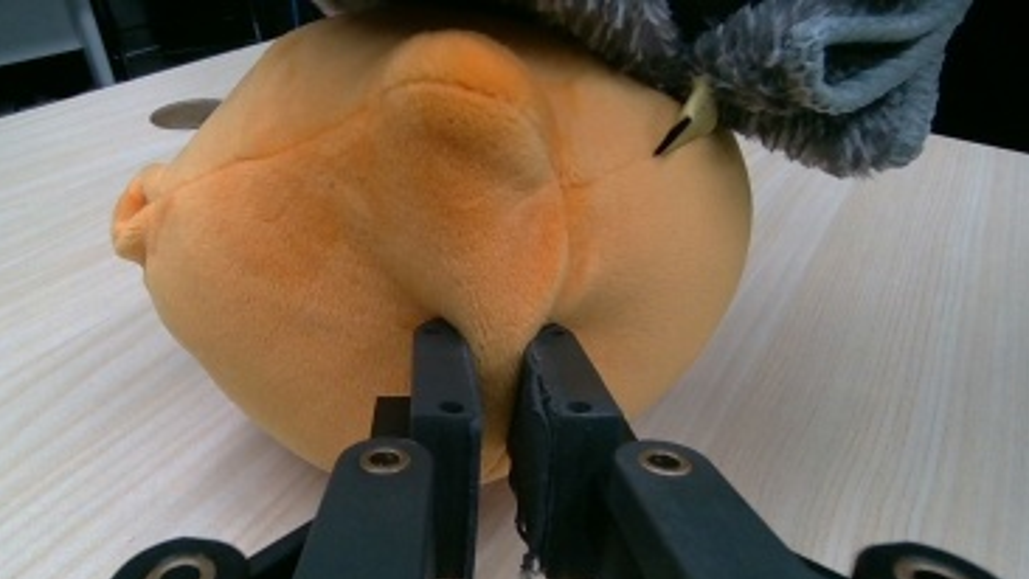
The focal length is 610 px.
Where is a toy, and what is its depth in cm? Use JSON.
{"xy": [420, 175], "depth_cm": 8.7}
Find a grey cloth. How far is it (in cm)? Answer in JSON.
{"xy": [819, 66], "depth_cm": 9.9}
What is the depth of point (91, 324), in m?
0.214
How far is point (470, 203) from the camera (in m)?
0.087
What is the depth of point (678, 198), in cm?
10.1
